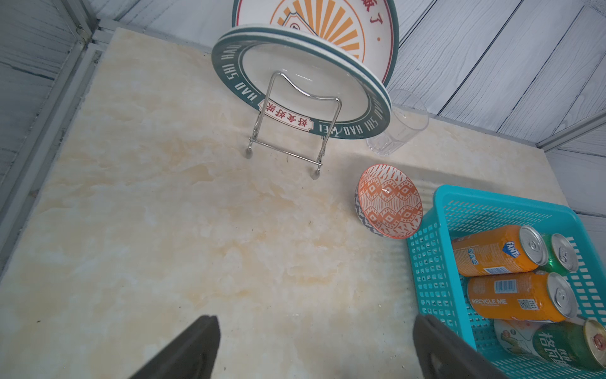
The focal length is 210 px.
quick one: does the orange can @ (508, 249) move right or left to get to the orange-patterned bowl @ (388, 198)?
left
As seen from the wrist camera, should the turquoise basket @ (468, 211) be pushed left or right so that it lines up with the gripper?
left
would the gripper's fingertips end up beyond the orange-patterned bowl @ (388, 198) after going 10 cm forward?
no
